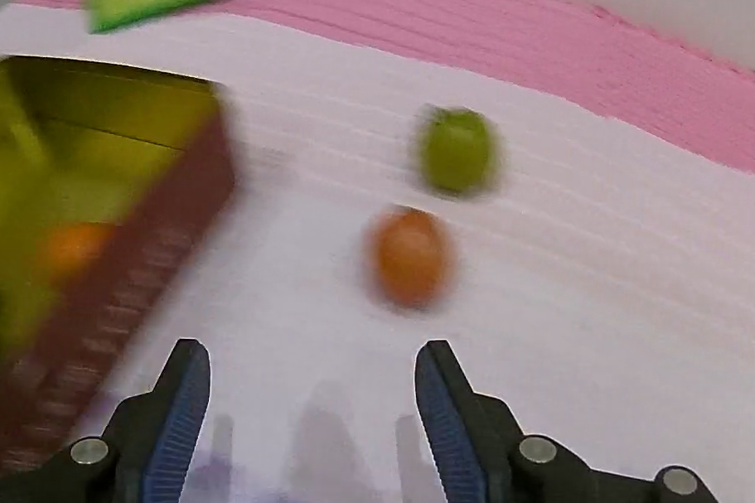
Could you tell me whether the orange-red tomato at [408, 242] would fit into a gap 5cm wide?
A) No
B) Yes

B)

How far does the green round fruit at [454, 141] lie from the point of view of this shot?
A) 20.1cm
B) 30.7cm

A)

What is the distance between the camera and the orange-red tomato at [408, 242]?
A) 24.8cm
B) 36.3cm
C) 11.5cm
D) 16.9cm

D)

